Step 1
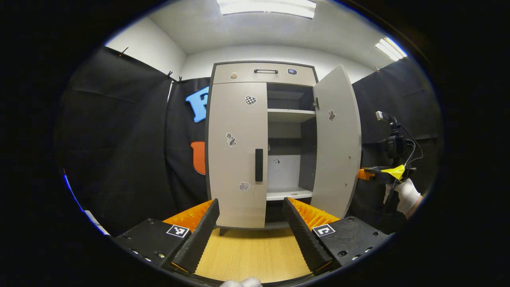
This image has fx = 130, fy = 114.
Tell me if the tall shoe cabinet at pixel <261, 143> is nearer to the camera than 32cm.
nope
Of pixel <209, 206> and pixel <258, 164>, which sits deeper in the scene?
In terms of distance to the camera, between pixel <209, 206> and pixel <258, 164> the larger belongs to pixel <258, 164>.
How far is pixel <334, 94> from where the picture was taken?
Pixel <334, 94> appears at a camera distance of 34.5cm.
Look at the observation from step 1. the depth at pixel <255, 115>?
The distance from the camera to pixel <255, 115> is 51.5cm.
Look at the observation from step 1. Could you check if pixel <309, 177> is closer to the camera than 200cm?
yep
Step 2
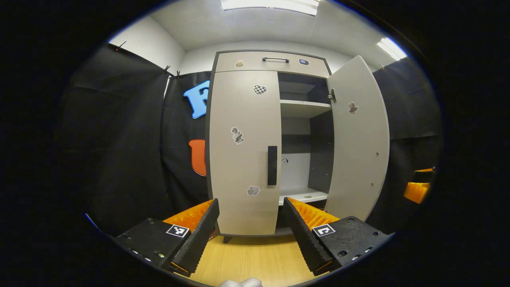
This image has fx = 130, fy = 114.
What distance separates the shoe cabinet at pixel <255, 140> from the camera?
The scene depth at the shoe cabinet at pixel <255, 140> is 42.7cm.
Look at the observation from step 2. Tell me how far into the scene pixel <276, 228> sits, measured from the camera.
The photo places pixel <276, 228> at a depth of 50.8cm.
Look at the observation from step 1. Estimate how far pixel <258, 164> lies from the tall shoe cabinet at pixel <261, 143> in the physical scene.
The direct distance between the tall shoe cabinet at pixel <261, 143> and pixel <258, 164> works out to 9.4cm.
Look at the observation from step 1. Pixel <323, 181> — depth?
The scene depth at pixel <323, 181> is 44.6cm.
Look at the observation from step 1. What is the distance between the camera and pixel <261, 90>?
From the look of it, pixel <261, 90> is 51.7cm from the camera.
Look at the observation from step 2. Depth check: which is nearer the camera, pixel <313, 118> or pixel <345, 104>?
From the camera's viewpoint, the closer of pixel <313, 118> and pixel <345, 104> is pixel <345, 104>.
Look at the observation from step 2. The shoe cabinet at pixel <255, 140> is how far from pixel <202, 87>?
The vector from pixel <202, 87> to the shoe cabinet at pixel <255, 140> has a length of 80.8cm.
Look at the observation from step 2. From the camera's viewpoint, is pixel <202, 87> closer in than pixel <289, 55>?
nope
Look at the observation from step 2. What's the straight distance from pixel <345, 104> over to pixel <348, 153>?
Going straight from pixel <345, 104> to pixel <348, 153> covers 19.2cm.
